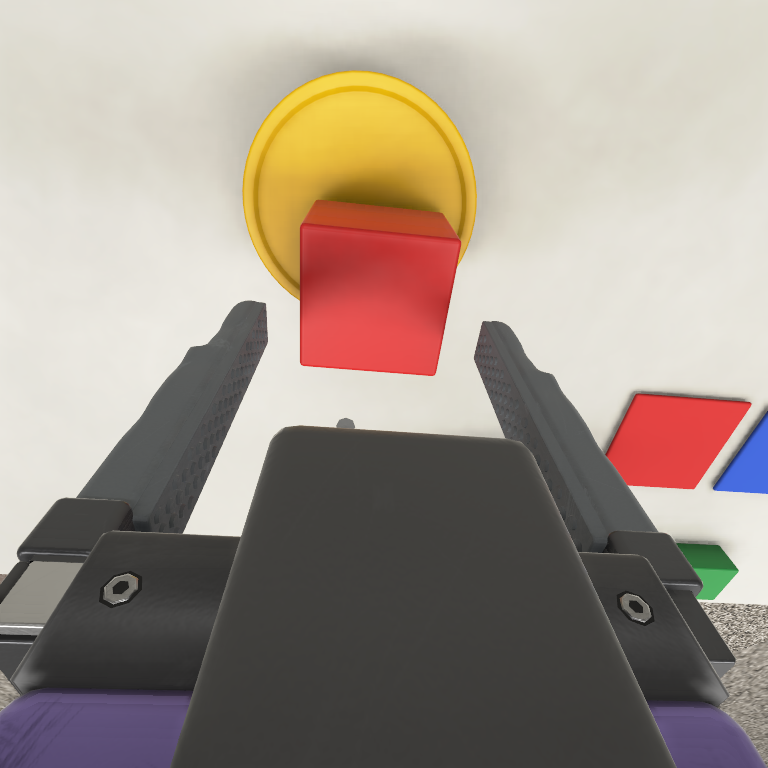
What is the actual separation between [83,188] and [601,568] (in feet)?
1.019

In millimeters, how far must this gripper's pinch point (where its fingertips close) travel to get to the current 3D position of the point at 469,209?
82

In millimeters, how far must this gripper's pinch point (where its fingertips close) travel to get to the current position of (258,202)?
89

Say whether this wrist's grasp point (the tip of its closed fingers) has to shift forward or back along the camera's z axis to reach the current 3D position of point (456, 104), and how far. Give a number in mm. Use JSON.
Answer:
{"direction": "forward", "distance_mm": 65}

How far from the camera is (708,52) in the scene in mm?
222

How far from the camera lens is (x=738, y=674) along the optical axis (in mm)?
2231

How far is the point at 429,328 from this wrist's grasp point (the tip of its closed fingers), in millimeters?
25

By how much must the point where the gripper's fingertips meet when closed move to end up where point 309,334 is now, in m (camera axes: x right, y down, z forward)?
(-0.027, 0.000, 0.011)

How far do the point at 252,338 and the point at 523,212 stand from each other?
0.196 metres

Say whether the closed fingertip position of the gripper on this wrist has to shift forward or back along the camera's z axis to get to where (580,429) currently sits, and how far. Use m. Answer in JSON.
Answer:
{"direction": "back", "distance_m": 0.057}

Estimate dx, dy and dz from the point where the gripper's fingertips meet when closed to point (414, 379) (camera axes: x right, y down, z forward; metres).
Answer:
(0.027, 0.017, 0.158)

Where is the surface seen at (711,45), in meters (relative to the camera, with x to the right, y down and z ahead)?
(0.167, -0.172, 0.221)

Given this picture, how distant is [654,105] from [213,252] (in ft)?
0.867

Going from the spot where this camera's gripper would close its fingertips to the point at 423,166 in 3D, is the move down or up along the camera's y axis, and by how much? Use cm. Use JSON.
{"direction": "up", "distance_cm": 7.7}

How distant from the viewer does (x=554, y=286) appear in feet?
0.945

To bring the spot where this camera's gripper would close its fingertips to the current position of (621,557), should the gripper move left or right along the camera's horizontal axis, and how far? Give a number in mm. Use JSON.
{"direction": "right", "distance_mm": 40}

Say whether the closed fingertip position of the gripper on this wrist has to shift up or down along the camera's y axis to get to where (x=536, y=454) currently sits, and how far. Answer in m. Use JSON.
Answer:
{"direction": "down", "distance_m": 0.038}

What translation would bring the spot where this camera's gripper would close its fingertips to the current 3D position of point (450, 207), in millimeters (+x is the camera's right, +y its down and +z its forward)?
(35, -62, 35)

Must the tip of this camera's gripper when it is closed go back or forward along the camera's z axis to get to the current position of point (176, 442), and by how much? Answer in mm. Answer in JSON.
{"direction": "back", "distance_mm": 75}

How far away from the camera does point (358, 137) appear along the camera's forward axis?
0.186 m
